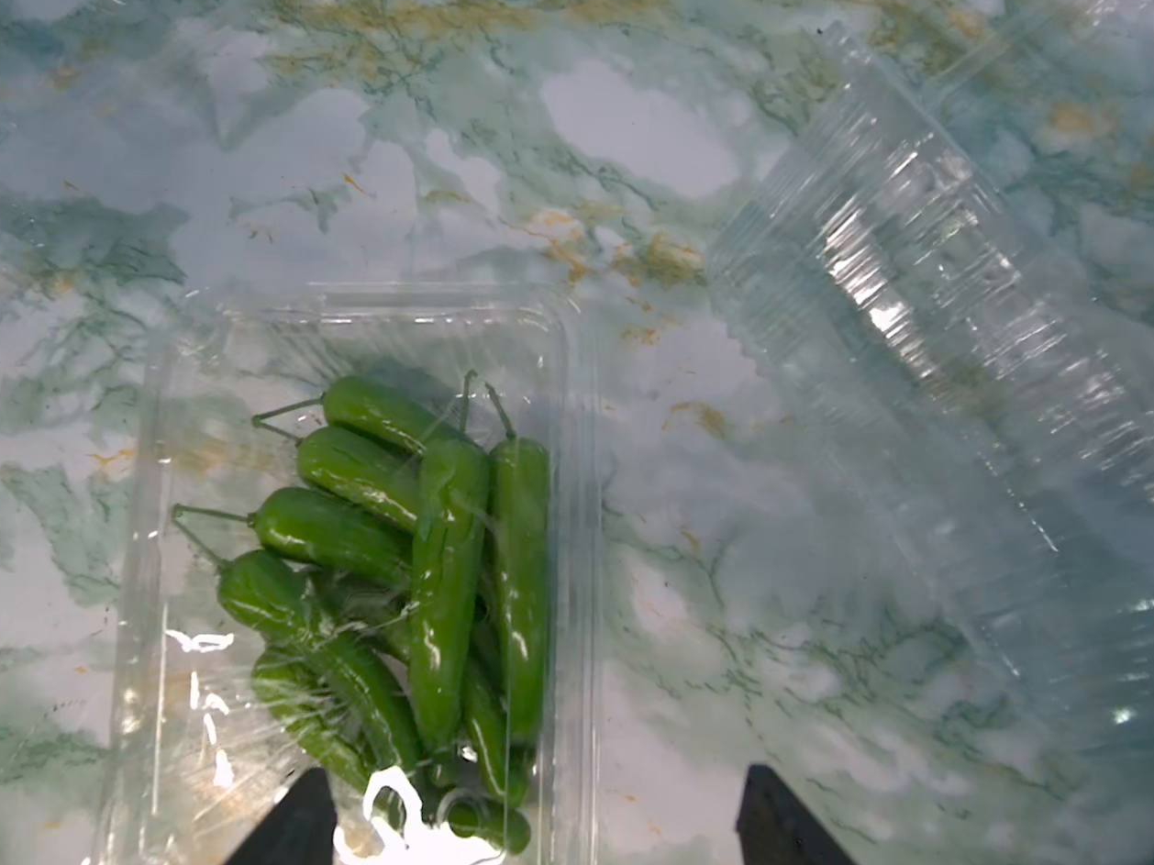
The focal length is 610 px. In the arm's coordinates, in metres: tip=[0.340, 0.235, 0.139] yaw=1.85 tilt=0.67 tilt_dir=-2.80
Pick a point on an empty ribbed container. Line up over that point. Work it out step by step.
Empty ribbed container: at (985, 388)
Where the gripper would land: (534, 696)
Offset right in the image ≈ 0.163 m
Offset up in the image ≈ 0.100 m
Image right, in the arm's axes = (cos(yaw), sin(yaw)) = (cos(1.85), sin(1.85)) = (-0.276, 0.961)
Image up, in the arm's axes = (-sin(yaw), cos(yaw)) = (-0.961, -0.276)
Move = offset right × image right + offset up × image up = 0.163 × (-0.276, 0.961) + 0.100 × (-0.961, -0.276) = (-0.141, 0.129) m
New position = tip + move = (0.340, 0.235) + (-0.141, 0.129) = (0.199, 0.364) m
Length of the move = √((-0.141)² + 0.129²) = 0.191 m
Lined up to begin with (within 0.02 m)? 0.191 ≥ 0.02, so no
